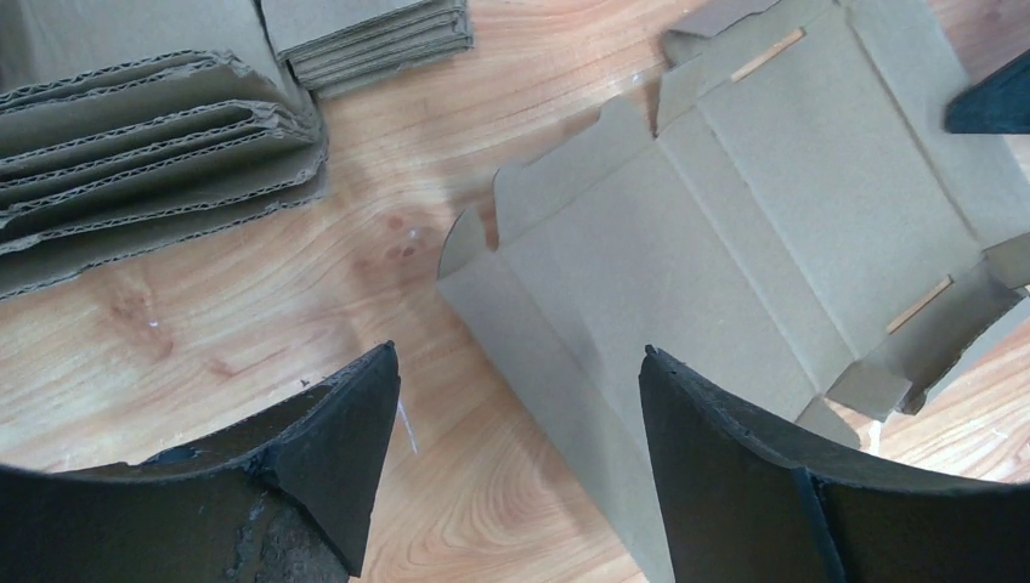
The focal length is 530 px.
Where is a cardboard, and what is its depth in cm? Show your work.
Location: (788, 239)
Edges: (658, 114), (879, 418)
Apparent span = sqrt((879 - 658)**2 + (418 - 114)**2) = 376 px
Physical span ~ 15.4 cm
Distance from the camera = focal length * physical span / apparent span = 530 * 15.4 / 376 = 21.7 cm
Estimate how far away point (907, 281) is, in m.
0.23
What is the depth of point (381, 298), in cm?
18.9
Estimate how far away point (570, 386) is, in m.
0.20
